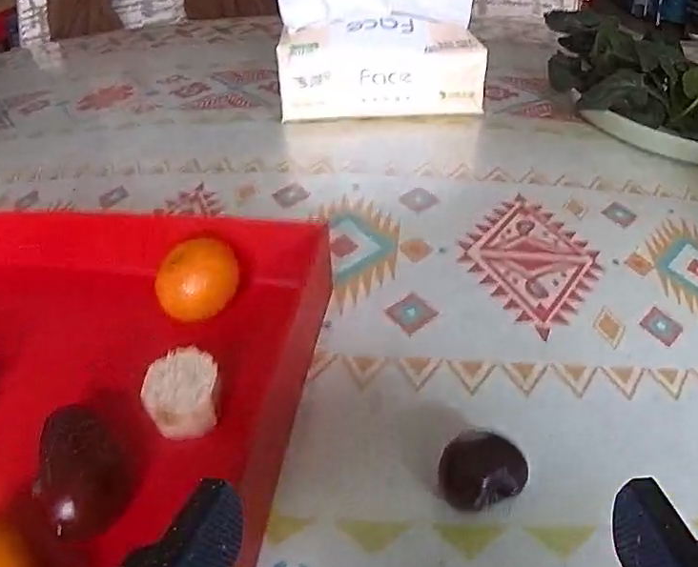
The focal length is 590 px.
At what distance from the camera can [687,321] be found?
0.239 m

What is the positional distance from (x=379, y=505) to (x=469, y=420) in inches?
1.88

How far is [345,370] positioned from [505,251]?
0.353 ft

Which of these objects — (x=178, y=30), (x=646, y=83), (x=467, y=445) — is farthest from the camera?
(x=178, y=30)

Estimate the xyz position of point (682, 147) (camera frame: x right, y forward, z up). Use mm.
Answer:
(218, 338, 95)

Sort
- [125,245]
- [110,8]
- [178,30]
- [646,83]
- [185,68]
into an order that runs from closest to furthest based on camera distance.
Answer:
[125,245]
[646,83]
[185,68]
[178,30]
[110,8]

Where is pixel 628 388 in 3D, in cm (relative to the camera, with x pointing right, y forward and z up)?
(11.1, 21.3, -4.1)

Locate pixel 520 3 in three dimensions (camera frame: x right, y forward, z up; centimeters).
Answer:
(25.1, 81.0, 44.1)

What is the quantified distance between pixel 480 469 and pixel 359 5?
325 millimetres

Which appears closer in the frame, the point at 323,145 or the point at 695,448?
the point at 695,448

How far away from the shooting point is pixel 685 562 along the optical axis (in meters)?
0.072

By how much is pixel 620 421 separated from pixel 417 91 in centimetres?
26.1

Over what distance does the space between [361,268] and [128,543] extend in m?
0.161

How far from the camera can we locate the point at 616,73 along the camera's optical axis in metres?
0.367

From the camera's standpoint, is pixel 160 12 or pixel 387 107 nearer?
pixel 387 107

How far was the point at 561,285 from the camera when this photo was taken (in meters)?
0.262

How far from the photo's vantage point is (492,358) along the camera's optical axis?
0.230 meters

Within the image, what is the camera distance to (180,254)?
237 millimetres

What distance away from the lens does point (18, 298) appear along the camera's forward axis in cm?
27.0

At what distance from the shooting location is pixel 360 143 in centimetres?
37.1

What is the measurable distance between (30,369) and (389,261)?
0.175 metres

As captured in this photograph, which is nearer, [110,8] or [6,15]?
[110,8]

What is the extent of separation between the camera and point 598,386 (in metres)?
0.215
